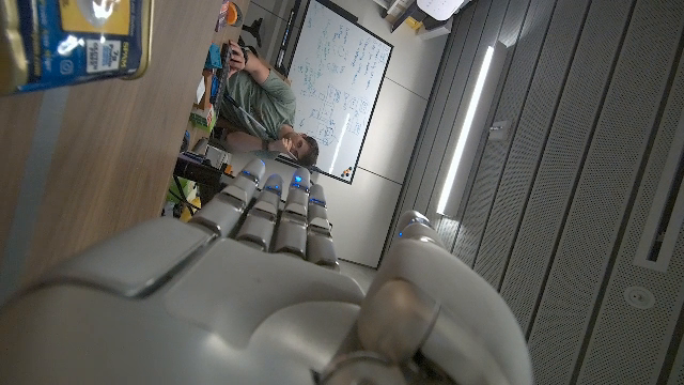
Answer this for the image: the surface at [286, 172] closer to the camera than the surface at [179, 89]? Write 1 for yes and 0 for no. 0
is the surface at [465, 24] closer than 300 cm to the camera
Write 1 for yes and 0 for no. 1
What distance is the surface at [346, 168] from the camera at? 202 cm.
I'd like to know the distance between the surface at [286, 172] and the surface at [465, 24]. 207 cm.
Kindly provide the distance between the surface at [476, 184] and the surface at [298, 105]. 142 cm.
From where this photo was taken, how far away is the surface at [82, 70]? 11 cm.
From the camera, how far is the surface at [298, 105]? 187 cm.
